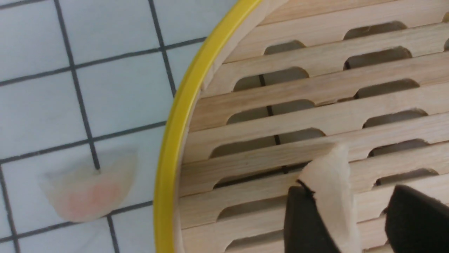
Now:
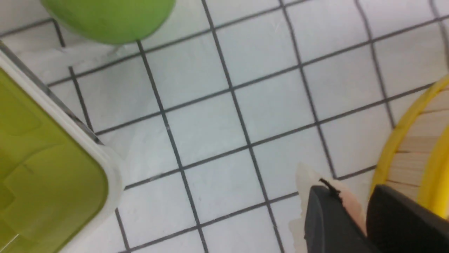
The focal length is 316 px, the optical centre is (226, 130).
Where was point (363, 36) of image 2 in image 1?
out of view
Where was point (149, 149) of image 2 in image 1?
out of view
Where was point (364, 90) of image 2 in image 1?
hidden
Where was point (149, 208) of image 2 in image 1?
out of view
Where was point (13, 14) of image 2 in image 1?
out of view
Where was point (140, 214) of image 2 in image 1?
out of view
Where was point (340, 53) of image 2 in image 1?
out of view
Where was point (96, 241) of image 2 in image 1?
out of view
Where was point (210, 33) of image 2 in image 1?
out of view
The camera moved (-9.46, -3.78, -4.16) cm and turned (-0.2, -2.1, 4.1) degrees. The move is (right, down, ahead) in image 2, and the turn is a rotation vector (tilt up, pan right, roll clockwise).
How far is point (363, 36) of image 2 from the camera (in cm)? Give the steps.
Match in image 1: out of view, so can't triangulate
Depth ≈ 23.0 cm
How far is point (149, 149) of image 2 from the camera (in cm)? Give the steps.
Match in image 1: out of view, so can't triangulate
Depth ≈ 22.2 cm
